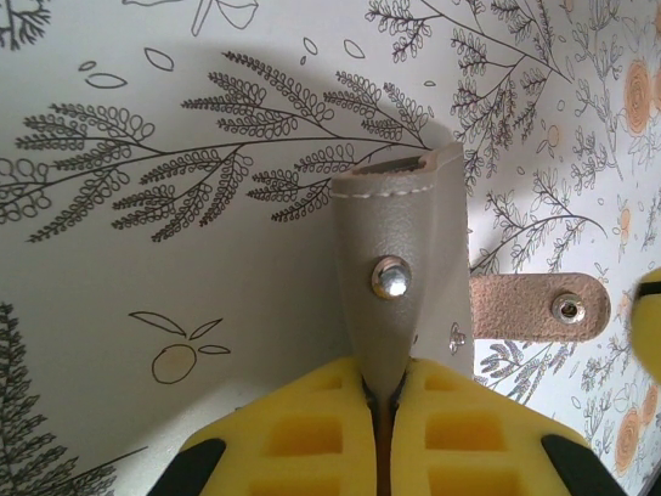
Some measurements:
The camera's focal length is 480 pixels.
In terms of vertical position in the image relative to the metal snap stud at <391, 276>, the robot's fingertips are further down.
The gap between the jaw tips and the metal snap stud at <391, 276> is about 3.3 cm.
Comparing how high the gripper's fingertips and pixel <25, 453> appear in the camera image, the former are higher.
